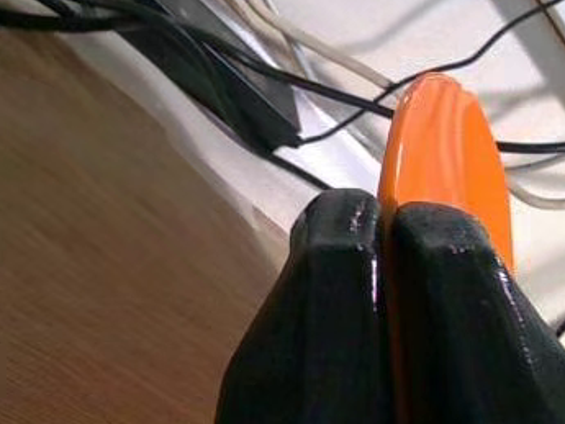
Q: Would point [94, 76] be more than 100 millimeters from the camera in this shot? True or false?
A: true
Q: How far is point [524, 49] from where the picture was taken in mm?
A: around 467 millimeters
Q: Say how much deeper point [61, 92] sits than point [426, 112]. [mm]
A: around 159 millimeters
Q: Is point [282, 192] farther from the camera than point [210, 239], or is it the other way around?
A: point [282, 192]
